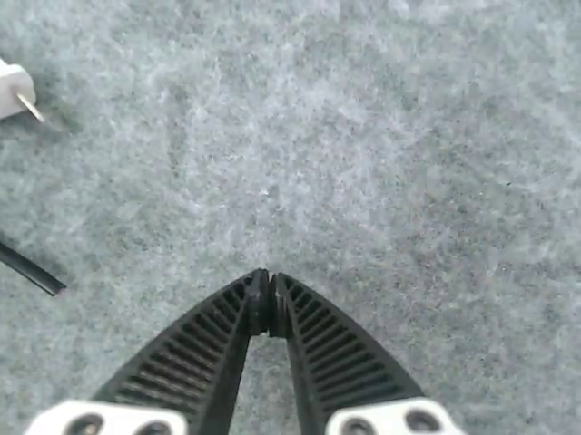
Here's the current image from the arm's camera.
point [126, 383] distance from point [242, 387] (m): 0.054
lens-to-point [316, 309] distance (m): 0.110
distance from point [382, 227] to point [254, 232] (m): 0.044
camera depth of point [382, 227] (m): 0.141
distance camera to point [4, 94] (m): 0.124
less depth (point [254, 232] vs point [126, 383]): point [126, 383]
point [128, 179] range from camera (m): 0.131
